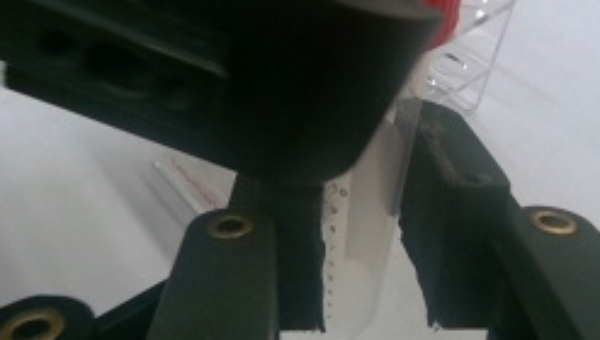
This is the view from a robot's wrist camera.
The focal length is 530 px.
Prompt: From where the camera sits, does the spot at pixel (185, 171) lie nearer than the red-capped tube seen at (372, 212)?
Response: No.

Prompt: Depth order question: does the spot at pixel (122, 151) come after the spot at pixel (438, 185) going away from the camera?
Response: Yes.

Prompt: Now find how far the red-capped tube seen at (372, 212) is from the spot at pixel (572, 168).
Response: Around 209 millimetres, point to point.

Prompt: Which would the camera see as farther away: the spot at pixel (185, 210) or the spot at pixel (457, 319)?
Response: I think the spot at pixel (185, 210).

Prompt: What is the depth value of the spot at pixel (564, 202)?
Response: Depth: 244 millimetres.

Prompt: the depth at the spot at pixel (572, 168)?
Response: Somewhere near 259 millimetres.

